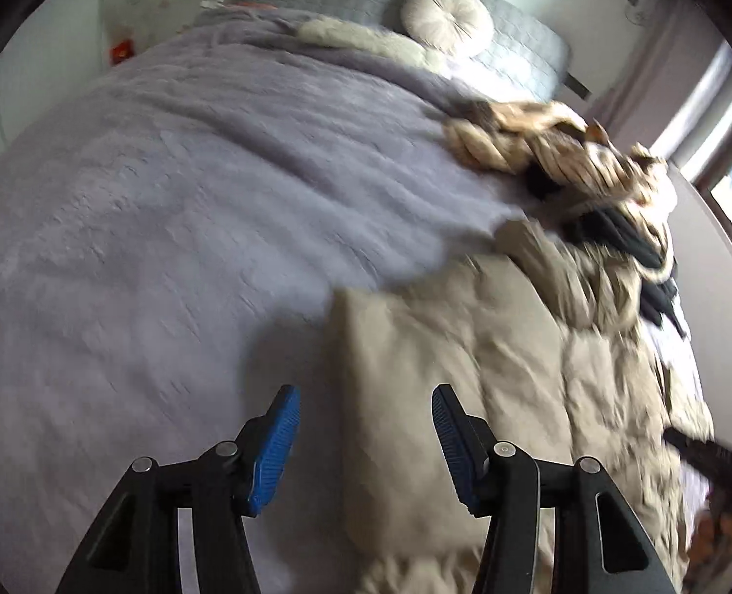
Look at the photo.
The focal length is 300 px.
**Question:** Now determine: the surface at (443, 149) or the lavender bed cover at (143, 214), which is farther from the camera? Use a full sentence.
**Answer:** Of the surface at (443, 149) and the lavender bed cover at (143, 214), the more distant from the viewpoint is the surface at (443, 149).

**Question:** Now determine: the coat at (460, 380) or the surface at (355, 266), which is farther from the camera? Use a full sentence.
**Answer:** Of the coat at (460, 380) and the surface at (355, 266), the more distant from the viewpoint is the surface at (355, 266).

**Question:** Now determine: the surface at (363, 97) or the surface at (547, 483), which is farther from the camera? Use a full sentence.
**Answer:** Of the surface at (363, 97) and the surface at (547, 483), the more distant from the viewpoint is the surface at (363, 97).

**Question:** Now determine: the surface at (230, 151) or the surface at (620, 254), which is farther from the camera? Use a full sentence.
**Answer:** Of the surface at (230, 151) and the surface at (620, 254), the more distant from the viewpoint is the surface at (620, 254).

